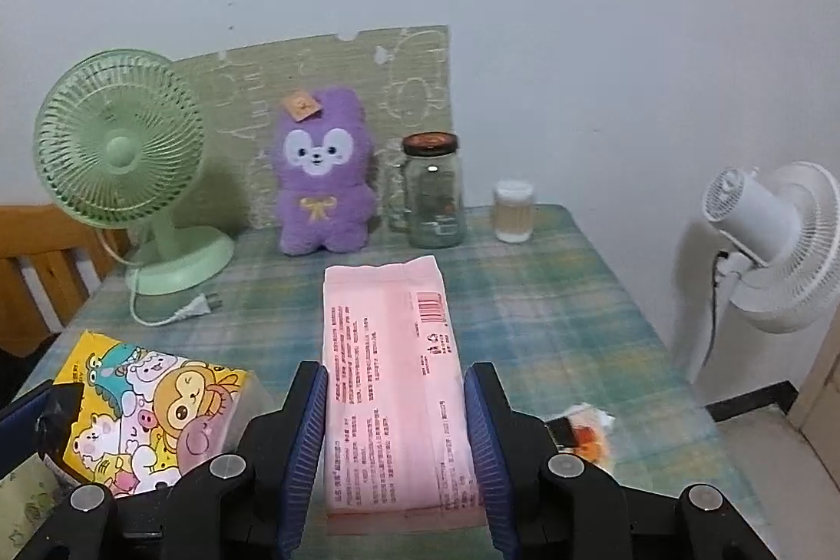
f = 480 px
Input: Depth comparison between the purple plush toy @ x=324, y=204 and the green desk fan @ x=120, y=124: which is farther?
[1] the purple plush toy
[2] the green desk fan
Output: [1] the purple plush toy
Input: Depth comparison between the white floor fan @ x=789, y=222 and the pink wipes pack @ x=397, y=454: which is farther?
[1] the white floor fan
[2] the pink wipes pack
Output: [1] the white floor fan
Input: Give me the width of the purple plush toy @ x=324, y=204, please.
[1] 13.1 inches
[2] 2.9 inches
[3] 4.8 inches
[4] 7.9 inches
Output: [3] 4.8 inches
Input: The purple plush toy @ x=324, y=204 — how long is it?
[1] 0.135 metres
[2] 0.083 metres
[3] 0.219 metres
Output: [3] 0.219 metres
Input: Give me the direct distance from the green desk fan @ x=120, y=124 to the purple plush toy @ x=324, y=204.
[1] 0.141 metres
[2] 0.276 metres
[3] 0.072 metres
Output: [2] 0.276 metres
